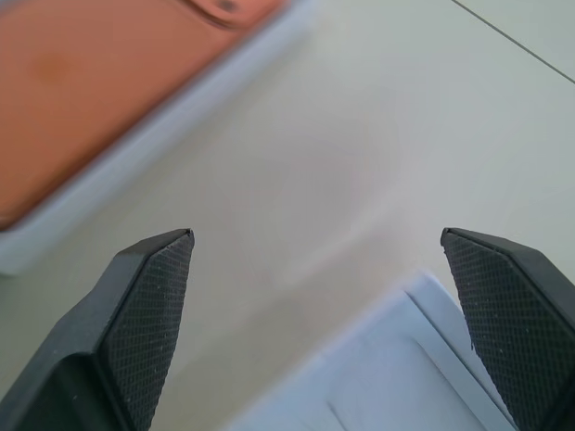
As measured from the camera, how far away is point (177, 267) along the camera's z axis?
89 millimetres

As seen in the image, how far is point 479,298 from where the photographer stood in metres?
0.083

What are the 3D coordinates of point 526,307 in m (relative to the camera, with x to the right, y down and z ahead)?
(0.044, 0.017, 0.067)

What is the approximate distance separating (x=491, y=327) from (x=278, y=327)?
8.1 centimetres

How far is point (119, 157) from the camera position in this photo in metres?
0.144

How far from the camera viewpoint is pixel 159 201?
0.511 feet

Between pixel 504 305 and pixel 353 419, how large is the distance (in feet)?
0.262

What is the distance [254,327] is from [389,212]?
7.7 centimetres

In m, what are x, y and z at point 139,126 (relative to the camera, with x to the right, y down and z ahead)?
(-0.060, -0.036, 0.147)

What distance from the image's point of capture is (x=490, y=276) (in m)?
0.079

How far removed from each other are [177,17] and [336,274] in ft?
0.444

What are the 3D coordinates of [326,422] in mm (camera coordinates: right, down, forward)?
(14, 72, 127)

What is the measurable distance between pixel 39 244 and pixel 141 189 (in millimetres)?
44

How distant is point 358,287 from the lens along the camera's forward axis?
0.149 metres

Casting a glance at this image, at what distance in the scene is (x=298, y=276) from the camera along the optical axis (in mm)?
150

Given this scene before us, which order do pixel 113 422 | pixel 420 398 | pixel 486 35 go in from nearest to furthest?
pixel 113 422 < pixel 420 398 < pixel 486 35

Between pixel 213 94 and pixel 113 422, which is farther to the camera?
pixel 213 94

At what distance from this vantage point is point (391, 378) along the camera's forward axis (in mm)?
134

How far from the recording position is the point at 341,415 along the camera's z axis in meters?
0.128

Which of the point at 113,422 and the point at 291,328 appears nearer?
the point at 113,422

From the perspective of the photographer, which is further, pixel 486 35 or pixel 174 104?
pixel 486 35

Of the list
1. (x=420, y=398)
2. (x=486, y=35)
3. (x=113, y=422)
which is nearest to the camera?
(x=113, y=422)

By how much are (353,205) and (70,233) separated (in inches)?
4.73
